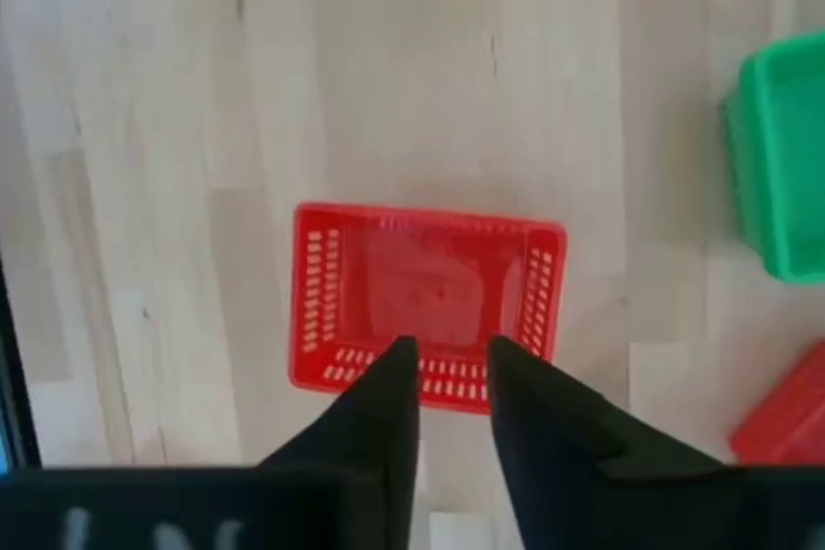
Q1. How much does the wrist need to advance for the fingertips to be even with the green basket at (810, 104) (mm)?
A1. 189 millimetres

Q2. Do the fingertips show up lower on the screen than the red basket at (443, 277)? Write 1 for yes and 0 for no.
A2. 1

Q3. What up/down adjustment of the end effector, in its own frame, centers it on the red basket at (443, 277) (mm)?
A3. 60 millimetres down

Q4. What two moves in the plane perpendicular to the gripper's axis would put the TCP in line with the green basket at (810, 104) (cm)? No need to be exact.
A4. 21 centimetres right, 5 centimetres up

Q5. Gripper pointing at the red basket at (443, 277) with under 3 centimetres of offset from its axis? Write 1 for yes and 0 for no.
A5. 0

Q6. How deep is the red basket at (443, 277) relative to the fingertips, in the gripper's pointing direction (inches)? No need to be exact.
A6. 8 inches

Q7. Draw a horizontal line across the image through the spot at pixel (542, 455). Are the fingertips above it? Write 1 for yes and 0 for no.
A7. 1

